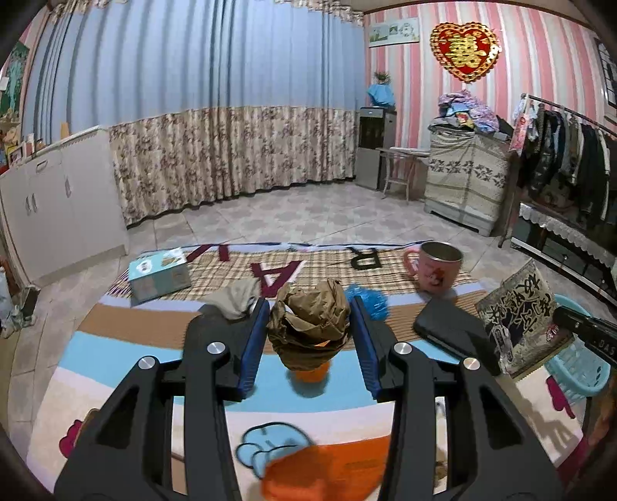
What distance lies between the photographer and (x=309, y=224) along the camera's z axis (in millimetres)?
1802

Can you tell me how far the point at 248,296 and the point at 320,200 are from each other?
6.839ft

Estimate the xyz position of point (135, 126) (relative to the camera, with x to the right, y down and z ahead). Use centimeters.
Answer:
(-150.2, -102.5, 146.6)

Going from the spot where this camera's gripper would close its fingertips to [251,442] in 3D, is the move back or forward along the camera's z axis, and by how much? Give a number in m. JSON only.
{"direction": "forward", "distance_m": 0.028}

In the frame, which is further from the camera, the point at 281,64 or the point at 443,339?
the point at 281,64

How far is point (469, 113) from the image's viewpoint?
4.814 feet

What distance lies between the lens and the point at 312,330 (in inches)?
3.99

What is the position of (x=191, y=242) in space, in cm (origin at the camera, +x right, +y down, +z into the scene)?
(-81.7, -1.5, 152.7)

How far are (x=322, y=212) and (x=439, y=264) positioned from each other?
176.3cm

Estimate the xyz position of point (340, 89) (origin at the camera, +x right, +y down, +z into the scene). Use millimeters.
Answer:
(392, -1916, 2461)

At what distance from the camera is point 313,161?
8.997ft

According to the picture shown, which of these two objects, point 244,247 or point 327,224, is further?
point 327,224

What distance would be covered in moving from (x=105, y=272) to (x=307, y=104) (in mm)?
2526

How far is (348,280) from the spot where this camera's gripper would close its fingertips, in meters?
0.276

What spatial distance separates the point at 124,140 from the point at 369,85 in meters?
2.924

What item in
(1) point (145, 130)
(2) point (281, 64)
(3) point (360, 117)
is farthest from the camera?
(3) point (360, 117)

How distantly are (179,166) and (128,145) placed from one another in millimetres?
564

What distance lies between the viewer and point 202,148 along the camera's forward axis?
1.944 metres

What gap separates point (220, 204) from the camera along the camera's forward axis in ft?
7.370

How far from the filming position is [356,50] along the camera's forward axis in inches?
91.50

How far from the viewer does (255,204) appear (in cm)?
223.9

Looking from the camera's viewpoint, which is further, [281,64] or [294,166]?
[294,166]

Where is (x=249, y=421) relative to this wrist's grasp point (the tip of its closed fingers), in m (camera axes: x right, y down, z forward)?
(-0.057, 0.137, 0.049)

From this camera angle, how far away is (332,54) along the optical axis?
2181 millimetres

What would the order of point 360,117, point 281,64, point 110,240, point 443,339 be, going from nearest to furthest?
point 443,339
point 110,240
point 281,64
point 360,117

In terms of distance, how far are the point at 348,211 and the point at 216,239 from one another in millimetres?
1144

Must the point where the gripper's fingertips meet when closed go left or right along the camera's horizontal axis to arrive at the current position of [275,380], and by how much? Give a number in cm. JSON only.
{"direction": "left", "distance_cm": 3.6}
